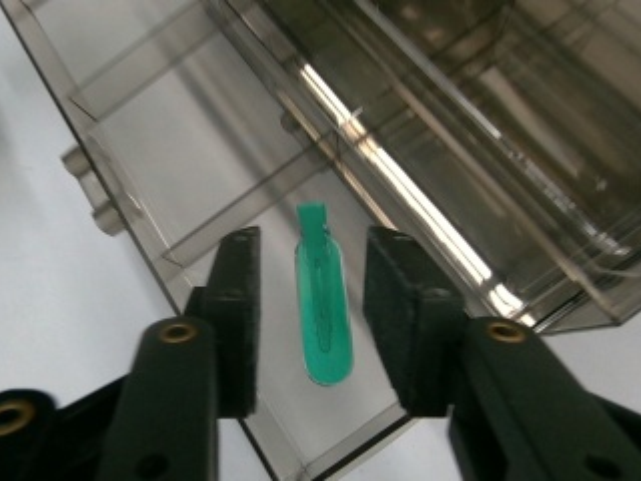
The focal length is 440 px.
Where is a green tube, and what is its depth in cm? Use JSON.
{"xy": [321, 305], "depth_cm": 11.2}
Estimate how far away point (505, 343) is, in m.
0.066
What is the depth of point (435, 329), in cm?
7.3
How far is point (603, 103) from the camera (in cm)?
20.5
